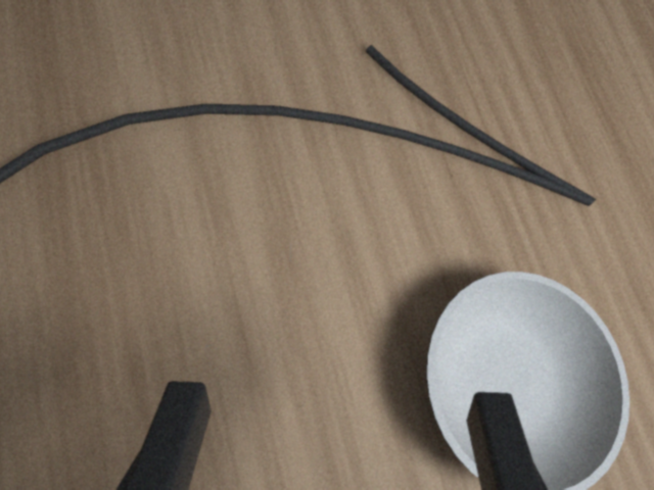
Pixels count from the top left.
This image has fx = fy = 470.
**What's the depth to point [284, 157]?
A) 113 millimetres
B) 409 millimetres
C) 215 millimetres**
C)

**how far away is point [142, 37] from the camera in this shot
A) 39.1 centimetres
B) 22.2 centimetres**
B)

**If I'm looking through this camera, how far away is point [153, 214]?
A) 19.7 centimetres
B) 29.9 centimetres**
A)

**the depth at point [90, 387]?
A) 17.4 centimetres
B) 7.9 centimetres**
A)

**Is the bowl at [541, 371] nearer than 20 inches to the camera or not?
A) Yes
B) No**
A)

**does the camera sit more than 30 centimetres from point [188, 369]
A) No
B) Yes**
A)

